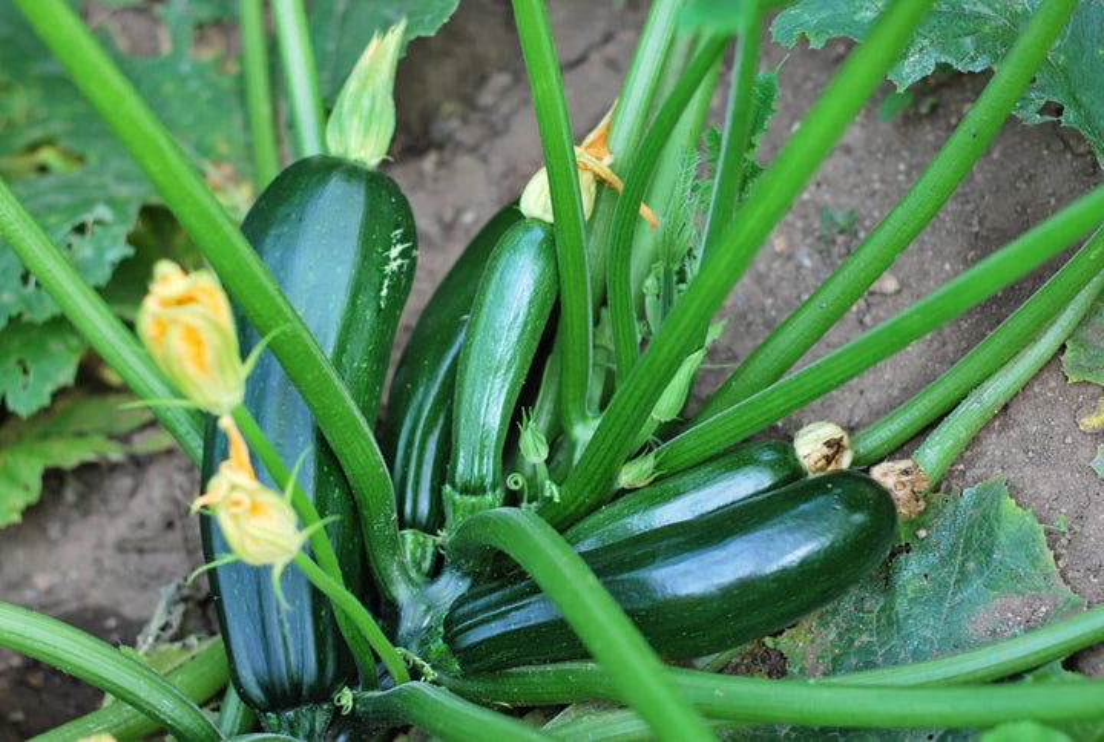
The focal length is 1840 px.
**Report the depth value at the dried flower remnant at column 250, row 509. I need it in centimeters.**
around 57.5 centimetres

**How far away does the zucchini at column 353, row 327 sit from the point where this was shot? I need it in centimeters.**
around 77.5 centimetres

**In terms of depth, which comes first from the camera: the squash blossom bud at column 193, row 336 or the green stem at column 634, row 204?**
the squash blossom bud

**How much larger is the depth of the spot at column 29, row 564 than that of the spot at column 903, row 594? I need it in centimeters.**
around 18.2 centimetres

